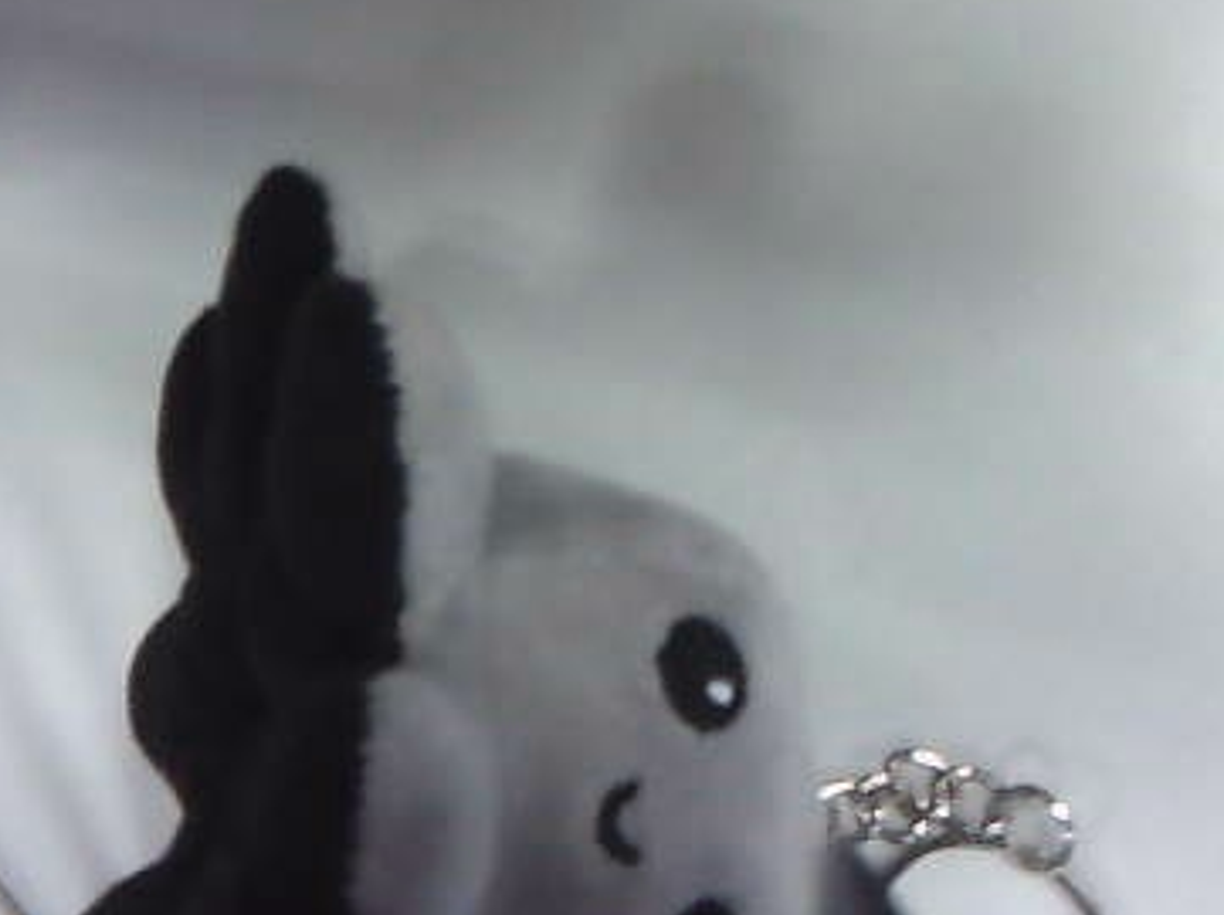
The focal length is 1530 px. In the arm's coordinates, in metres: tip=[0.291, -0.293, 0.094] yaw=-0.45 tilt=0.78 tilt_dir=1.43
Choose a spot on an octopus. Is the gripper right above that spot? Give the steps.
Octopus: at (588, 794)
Spot straight below the gripper: (572, 845)
Gap right in the picture ≈ -0.001 m
Gap up in the picture ≈ 0.002 m
Picture right, in the arm's axes = (cos(yaw), sin(yaw)) = (cos(-0.45), sin(-0.45)) = (0.900, -0.435)
Picture up, in the arm's axes = (-sin(yaw), cos(yaw)) = (0.435, 0.900)
Move = gap right × picture right + gap up × picture up = -0.001 × (0.900, -0.435) + 0.002 × (0.435, 0.900) = (0.000, 0.002) m
New position = tip + move = (0.291, -0.293) + (0.000, 0.002) = (0.291, -0.291) m
Length of the move = √(0.000² + 0.002²) = 0.002 m
Lined up (within 0.02 m)? 0.002 < 0.02, so yes
